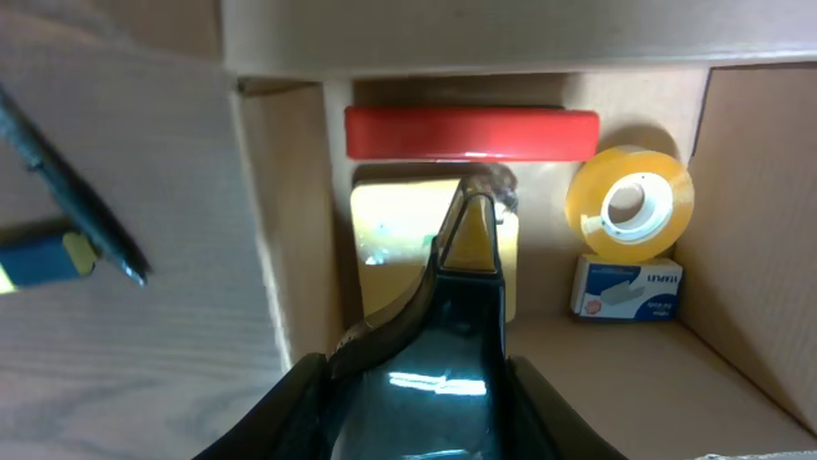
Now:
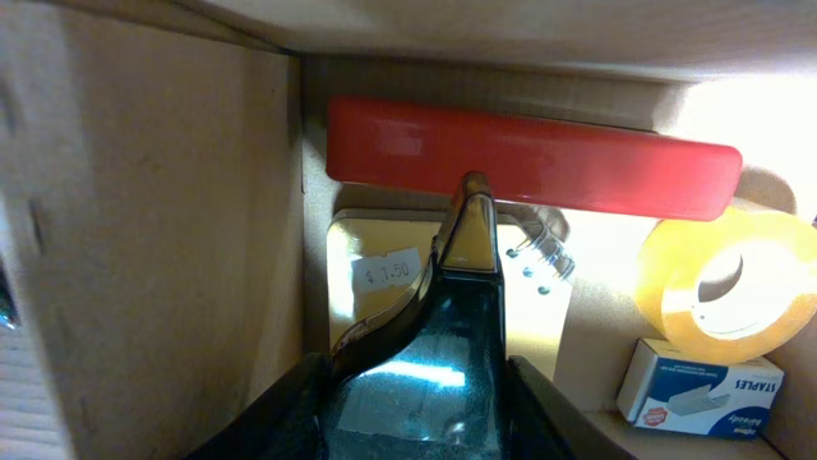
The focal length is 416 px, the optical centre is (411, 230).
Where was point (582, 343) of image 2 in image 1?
[533, 260]
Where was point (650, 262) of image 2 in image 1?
[573, 197]
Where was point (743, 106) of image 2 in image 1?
[623, 83]
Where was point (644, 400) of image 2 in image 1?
[583, 295]
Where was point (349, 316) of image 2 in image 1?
[371, 253]
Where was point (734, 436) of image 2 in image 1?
[654, 318]
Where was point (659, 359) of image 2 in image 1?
[590, 265]
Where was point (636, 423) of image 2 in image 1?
[580, 313]
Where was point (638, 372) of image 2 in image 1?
[579, 278]
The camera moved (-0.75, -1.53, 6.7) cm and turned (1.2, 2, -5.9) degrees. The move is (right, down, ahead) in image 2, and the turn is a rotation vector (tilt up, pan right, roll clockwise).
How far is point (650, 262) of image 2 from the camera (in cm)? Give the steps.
Match in image 1: (573, 197)
Lens distortion: small
With the camera's turn undone = (573, 197) rotated by (-1.2, -2, 5.9) degrees = (558, 222)
Parallax in x = 558 − 650 = -92 px
Pixels from centre = 558 − 411 = 147 px
Depth = (focal length × move right − pixels from centre × move ahead) / parallax = (416 × (-0.75) − 147 × 6.7) / (-92) = (-312 − 984.9) / (-92) = -1296.9 / (-92) = 14.1 cm
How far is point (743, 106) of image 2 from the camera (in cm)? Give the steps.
Match in image 1: (623, 83)
Lens distortion: small
With the camera's turn undone = (623, 83) rotated by (-1.2, -2, 5.9) degrees = (617, 116)
Parallax in x = 617 − 743 = -126 px
Pixels from centre = 617 − 411 = 206 px
Depth = (focal length × move right − pixels from centre × move ahead) / parallax = (416 × (-0.75) − 206 × 6.7) / (-126) = (-312 − 1380.2) / (-126) = -1692.2 / (-126) = 13.4 cm
